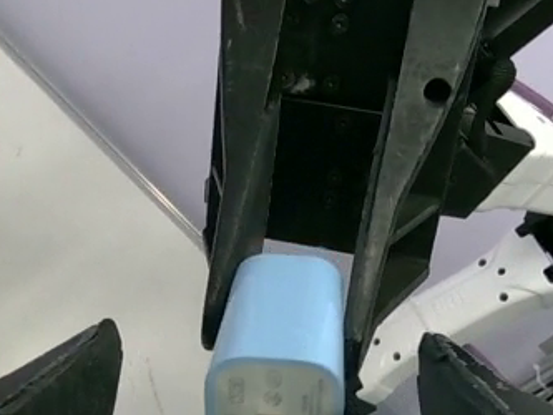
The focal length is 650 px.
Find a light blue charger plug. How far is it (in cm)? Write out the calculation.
Location: (276, 369)
Endpoints: (207, 379), (343, 389)
Size in pixels = √((343 − 207)² + (389 − 379)²) = 136 px
Physical size ≈ 2.6 cm
Distance from the camera = focal length × physical size ÷ size in pixels = 650 × 2.6 ÷ 136 = 12.4 cm
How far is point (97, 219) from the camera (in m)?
0.709
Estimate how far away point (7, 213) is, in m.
0.618
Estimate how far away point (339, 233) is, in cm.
20.6
